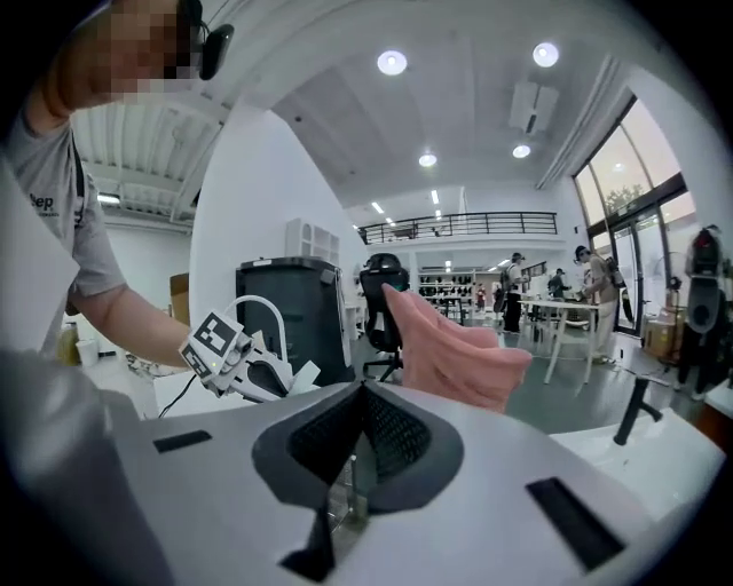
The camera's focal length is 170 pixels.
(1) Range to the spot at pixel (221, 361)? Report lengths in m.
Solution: ~0.19 meters
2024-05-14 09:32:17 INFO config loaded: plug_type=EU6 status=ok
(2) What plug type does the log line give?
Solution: EU6
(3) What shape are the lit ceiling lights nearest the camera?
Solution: They look round.
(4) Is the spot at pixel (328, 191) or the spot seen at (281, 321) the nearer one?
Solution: the spot seen at (281, 321)
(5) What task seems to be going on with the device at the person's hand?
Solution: Handling a hand-held gripper
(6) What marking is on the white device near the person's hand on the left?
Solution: It has black and white square marker patterns on it.
